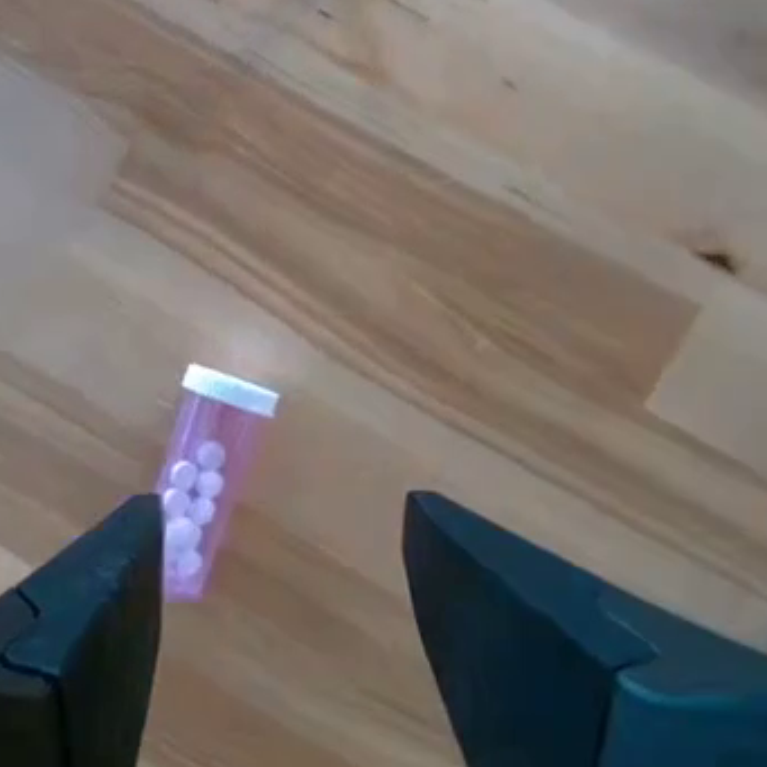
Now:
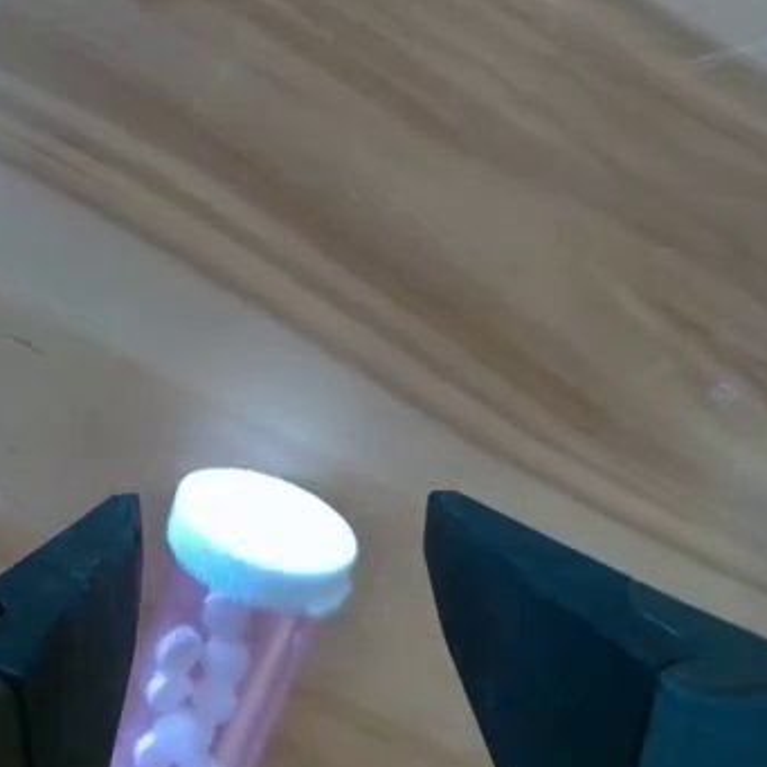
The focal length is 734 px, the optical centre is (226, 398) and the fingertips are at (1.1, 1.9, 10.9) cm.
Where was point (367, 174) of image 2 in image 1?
[294, 231]
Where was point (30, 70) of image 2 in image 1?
[138, 180]
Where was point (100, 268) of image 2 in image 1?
[160, 268]
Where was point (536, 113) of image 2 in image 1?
[371, 206]
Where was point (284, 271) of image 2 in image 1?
[252, 274]
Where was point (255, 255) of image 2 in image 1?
[237, 266]
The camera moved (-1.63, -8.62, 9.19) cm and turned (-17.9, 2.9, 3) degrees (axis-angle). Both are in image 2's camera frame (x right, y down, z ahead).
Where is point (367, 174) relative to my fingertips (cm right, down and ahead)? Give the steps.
In image 1: (294, 231)
Lens distortion: small
Without the rotation = (294, 231) rotated by (17.9, -2.9, -3) degrees = (246, -40)
Shift in y = -40 − 174 = -214 px
Pixels from centre = -40 − 398 = -438 px
Depth = (focal length × move down − pixels from centre × move ahead) / shift = (734 × (-8.62) − (-438) × 9.19) / (-214) = (-6327.08 − (-4025.22)) / (-214) = -2301.86 / (-214) = 10.8 cm
Right of the camera = (x − centre x) × depth / focal length = (367 − 226) × 10.8 / 734 = 2.1 cm
Down from the camera = (y − centre y) × depth / focal length = (174 − 398) × 10.8 / 734 = -3.3 cm
From the fingertips = (right, down, depth) − fingertips = (2.1, -3.3, 10.8) − (1.1, 1.9, 10.9) = (1.0, -5.2, -0.1) cm
Between the fingers? no
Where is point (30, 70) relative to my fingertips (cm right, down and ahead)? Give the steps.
In image 1: (138, 180)
Lens distortion: small
Without the rotation = (138, 180) rotated by (17.9, -2.9, -3) degrees = (62, -101)
Shift in y = -101 − 70 = -171 px
Pixels from centre = -101 − 398 = -499 px
Depth = (focal length × move down − pixels from centre × move ahead) / shift = (734 × (-8.62) − (-499) × 9.19) / (-171) = (-6327.08 − (-4585.81)) / (-171) = -1741.27 / (-171) = 10.2 cm
Right of the camera = (x − centre x) × depth / focal length = (30 − 226) × 10.2 / 734 = -2.7 cm
Down from the camera = (y − centre y) × depth / focal length = (70 − 398) × 10.2 / 734 = -4.6 cm
From the fingertips = (right, down, depth) − fingertips = (-2.7, -4.6, 10.2) − (1.1, 1.9, 10.9) = (-3.8, -6.5, -0.7) cm
Between the fingers? no
